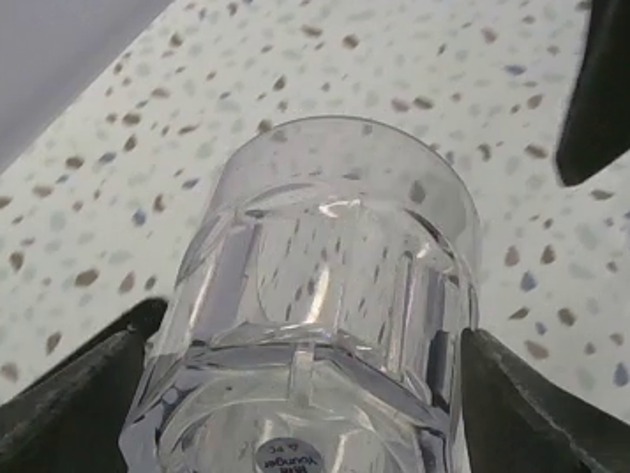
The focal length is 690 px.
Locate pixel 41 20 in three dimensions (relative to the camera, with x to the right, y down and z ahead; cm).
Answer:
(-25.8, -20.4, 65.4)

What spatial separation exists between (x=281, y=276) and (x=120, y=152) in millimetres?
578

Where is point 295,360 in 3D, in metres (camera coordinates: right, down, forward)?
(-0.003, 0.021, 0.118)

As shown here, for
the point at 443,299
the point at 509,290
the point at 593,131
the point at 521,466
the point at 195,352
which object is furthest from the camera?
the point at 509,290

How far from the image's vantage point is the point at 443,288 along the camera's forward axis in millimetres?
155

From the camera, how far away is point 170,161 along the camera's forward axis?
0.666 m

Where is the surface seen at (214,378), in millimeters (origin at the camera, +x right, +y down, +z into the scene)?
(-17, 25, 121)

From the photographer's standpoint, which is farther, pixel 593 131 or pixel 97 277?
pixel 97 277

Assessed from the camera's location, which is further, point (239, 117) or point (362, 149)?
point (239, 117)

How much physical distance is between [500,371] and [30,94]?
670 millimetres

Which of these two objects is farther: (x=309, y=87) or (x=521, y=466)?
(x=309, y=87)

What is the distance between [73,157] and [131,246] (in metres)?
0.124

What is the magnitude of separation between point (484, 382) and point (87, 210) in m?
0.581

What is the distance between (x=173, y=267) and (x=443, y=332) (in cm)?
48.9

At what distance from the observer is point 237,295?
13.3 centimetres

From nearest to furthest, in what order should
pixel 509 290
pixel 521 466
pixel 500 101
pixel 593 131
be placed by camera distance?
pixel 521 466 → pixel 593 131 → pixel 509 290 → pixel 500 101

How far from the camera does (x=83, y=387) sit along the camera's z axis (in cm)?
11.2

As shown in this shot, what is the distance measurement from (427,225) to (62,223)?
0.540 meters

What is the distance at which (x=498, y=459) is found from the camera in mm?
110

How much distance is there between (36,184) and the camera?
0.667 metres

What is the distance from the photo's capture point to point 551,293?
56.6 cm

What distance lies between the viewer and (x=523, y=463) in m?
0.097

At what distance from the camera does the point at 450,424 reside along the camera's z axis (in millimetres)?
128
